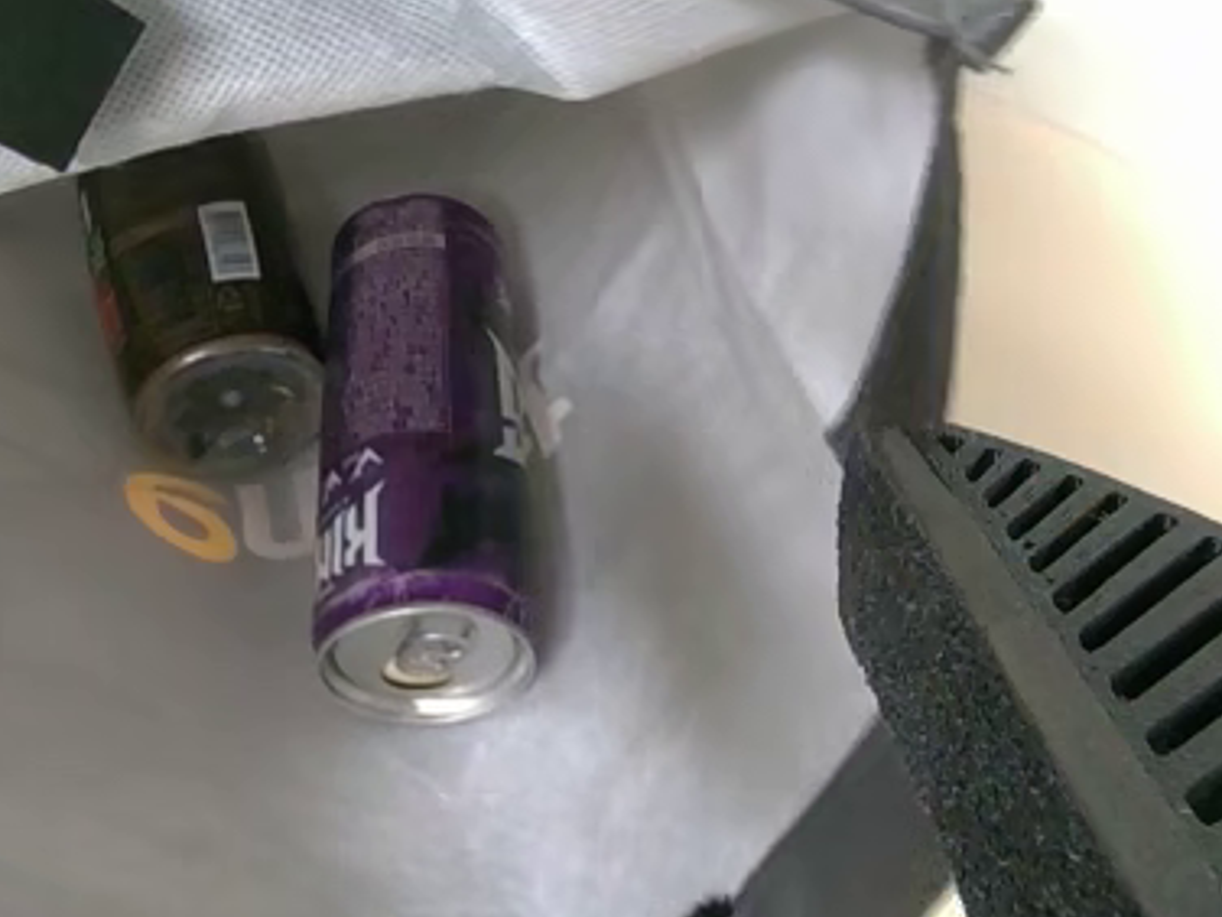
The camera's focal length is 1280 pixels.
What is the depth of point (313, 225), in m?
0.439
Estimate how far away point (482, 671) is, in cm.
30.7
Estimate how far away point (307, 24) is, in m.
0.184
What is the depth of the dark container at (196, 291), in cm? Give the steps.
Physical span ≈ 6.1 cm
Edge pixels: (108, 341), (301, 282)
Apparent span = √((301 - 108)² + (341 - 282)²) = 202 px
Distance = focal length · physical span / apparent span = 1280 · 6.1 / 202 = 38.7 cm
